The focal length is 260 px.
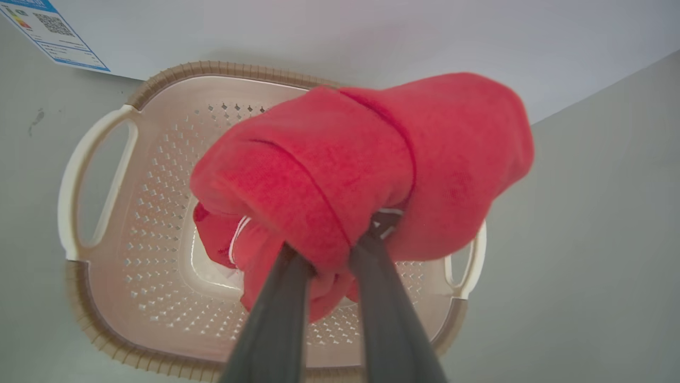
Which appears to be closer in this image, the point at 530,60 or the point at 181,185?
the point at 530,60

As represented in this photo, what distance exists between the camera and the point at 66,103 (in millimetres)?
319

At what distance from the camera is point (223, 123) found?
0.296 meters

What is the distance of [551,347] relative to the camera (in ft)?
1.291

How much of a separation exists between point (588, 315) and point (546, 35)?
47.8 centimetres

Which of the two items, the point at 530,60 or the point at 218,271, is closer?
the point at 530,60

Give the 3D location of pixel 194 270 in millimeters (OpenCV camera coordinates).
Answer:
(-168, 101, 304)

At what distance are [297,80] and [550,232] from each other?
0.494 metres

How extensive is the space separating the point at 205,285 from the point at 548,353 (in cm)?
50.8

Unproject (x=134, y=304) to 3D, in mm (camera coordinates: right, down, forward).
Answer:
(-159, 94, 198)

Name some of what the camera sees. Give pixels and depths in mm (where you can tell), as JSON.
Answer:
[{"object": "basket", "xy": [212, 67], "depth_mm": 231}, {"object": "clothes", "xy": [319, 159]}]

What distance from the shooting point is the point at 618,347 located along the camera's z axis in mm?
415

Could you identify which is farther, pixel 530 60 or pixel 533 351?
pixel 533 351

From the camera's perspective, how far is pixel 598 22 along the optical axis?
18.6 cm

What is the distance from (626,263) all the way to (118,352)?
0.749 metres

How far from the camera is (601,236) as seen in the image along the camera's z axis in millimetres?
474

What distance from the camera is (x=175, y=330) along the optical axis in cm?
20.7

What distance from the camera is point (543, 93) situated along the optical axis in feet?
0.880
